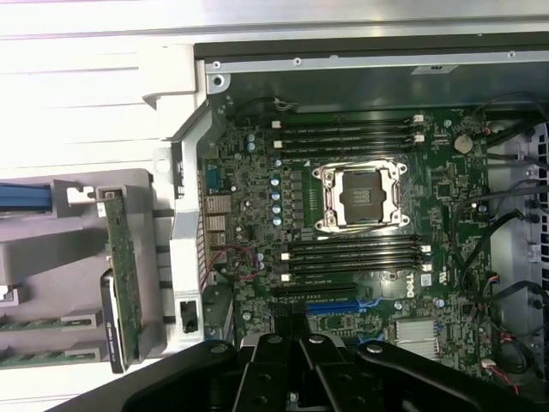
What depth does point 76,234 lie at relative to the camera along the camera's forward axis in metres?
0.337

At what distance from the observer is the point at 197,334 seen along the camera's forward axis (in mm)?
211

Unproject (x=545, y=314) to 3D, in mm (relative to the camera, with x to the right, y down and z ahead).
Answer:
(291, 112, 357)

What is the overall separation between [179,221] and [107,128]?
0.220 meters

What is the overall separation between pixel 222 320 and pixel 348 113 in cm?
24.2

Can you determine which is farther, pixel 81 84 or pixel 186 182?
pixel 81 84

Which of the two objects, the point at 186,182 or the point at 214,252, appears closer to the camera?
the point at 186,182

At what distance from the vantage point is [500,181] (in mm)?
374

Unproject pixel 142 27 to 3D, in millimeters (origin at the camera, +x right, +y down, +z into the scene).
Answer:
(-145, -203, 371)

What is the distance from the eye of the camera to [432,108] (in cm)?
36.6

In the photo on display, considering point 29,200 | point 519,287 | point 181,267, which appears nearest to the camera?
point 181,267

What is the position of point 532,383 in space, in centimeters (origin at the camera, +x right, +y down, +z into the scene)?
(28.2, 18.9, 36.6)

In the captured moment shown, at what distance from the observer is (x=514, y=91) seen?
1.007ft

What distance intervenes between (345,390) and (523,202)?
40.0 centimetres

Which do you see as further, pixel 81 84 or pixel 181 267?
pixel 81 84

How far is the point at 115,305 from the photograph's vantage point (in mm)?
296

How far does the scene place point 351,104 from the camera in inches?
13.34

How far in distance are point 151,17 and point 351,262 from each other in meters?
0.347

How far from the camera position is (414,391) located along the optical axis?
88mm

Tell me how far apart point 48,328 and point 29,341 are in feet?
0.108

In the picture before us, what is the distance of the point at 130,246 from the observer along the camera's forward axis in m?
0.344

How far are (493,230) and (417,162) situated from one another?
0.103m

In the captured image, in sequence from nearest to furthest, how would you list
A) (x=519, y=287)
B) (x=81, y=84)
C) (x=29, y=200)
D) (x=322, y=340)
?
(x=322, y=340) → (x=29, y=200) → (x=519, y=287) → (x=81, y=84)
